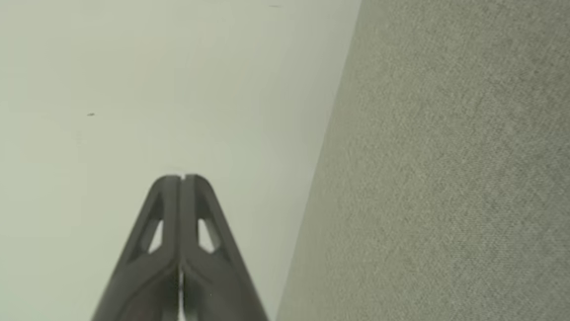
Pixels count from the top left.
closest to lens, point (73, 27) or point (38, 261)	point (73, 27)
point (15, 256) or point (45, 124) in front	point (45, 124)
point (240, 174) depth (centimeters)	61.6
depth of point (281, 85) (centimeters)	55.9
